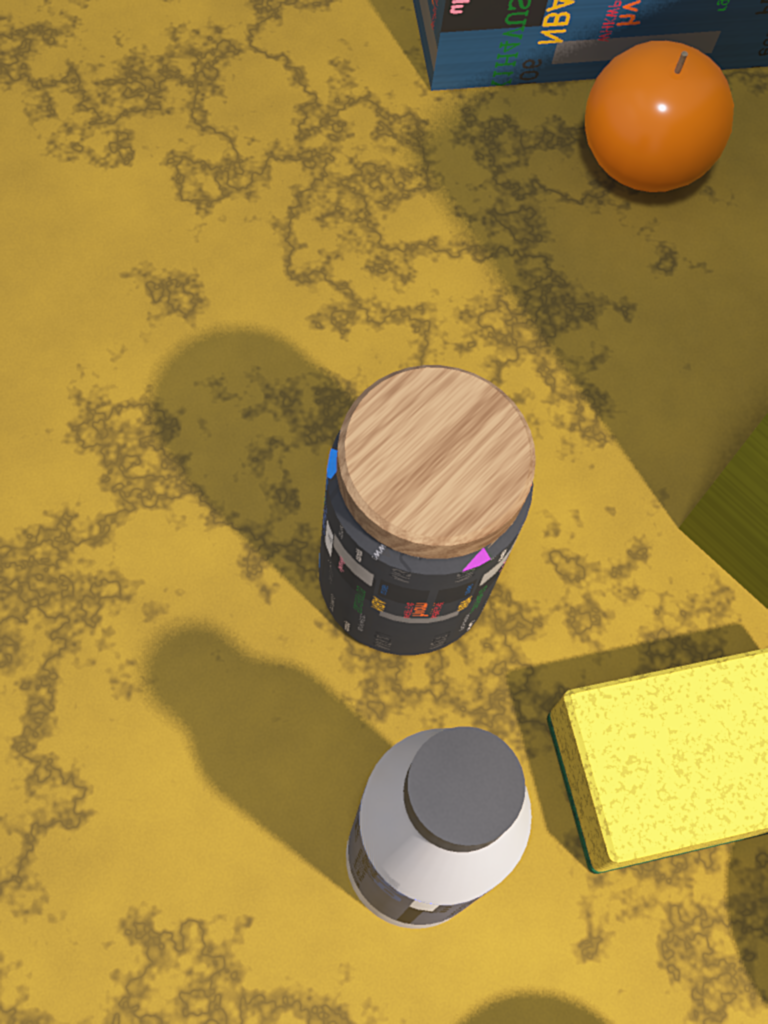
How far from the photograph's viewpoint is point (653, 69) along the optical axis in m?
0.527

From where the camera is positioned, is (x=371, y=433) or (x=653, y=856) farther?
(x=653, y=856)

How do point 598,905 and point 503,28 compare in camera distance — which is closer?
point 598,905

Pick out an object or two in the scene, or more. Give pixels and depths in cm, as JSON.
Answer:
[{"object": "bottle", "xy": [438, 825], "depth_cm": 32.9}]

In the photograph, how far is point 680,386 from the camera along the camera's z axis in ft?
1.761

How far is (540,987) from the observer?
0.445 meters

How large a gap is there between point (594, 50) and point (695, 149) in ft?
0.253

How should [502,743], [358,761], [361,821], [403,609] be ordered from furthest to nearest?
[358,761] → [403,609] → [361,821] → [502,743]

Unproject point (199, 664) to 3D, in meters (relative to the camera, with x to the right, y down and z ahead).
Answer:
(-0.067, 0.055, 0.478)

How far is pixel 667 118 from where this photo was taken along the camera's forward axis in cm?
52.4

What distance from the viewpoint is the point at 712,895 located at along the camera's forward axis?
461mm

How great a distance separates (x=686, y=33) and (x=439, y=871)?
1.291 ft

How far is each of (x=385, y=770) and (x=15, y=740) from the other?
0.162 m

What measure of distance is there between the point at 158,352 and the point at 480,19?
7.57 inches

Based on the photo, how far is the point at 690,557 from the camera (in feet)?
1.669

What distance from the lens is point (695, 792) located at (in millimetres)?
439

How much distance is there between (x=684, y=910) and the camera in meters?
0.458

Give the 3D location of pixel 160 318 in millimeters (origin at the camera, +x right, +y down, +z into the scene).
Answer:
(-90, -78, 530)
